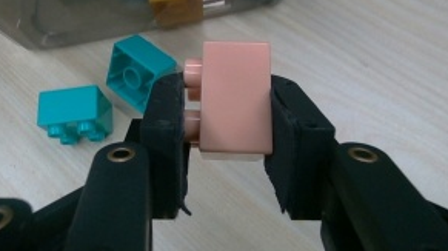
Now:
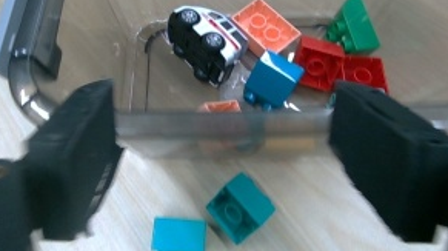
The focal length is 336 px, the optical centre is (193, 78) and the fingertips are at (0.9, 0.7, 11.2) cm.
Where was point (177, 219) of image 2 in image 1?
[65, 90]
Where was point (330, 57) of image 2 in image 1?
out of view
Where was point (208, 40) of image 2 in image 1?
out of view
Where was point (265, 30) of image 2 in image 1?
out of view
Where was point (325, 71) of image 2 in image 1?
out of view
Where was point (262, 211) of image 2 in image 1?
[159, 62]
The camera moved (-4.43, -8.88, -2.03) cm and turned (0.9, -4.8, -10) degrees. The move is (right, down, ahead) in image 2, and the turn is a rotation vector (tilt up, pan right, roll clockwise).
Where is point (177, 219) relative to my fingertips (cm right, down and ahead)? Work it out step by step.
Match in image 1: (65, 90)
Lens distortion: small
With the camera's turn undone = (65, 90) rotated by (-0.9, 4.8, 10) degrees = (96, 75)
Disparity in y = 75 - 219 = -144 px
Pixels from centre = 75 - 78 = -3 px
Depth = (focal length * move down - pixels from centre * move ahead) / disparity = (336 * (-8.88) - (-3) * (-2.03)) / (-144) = (-2983.68 - 6.09) / (-144) = -2989.77 / (-144) = 20.8 cm
Right of the camera = (x - centre x) * depth / focal length = (177 - 193) * 20.8 / 336 = -1.0 cm
Down from the camera = (y - centre y) * depth / focal length = (219 - 78) * 20.8 / 336 = 8.7 cm
From the fingertips = (right, down, depth) - fingertips = (-1.0, 8.7, 20.8) - (0.9, 0.7, 11.2) = (-1.9, 8.0, 9.6) cm
Would closing now pinch that exact spot? no
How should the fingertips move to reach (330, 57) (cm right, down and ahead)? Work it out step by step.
Match in image 1: out of view, so can't triangulate
Depth: about 24.7 cm
Right of the camera = (x - centre x) * depth / focal length = (330 - 193) * 24.7 / 336 = 10.1 cm
Down from the camera = (y - centre y) * depth / focal length = (57 - 78) * 24.7 / 336 = -1.5 cm
From the fingertips = (right, down, depth) - fingertips = (10.1, -1.5, 24.7) - (0.9, 0.7, 11.2) = (9.2, -2.2, 13.5) cm
Would closing now pinch that exact spot? no
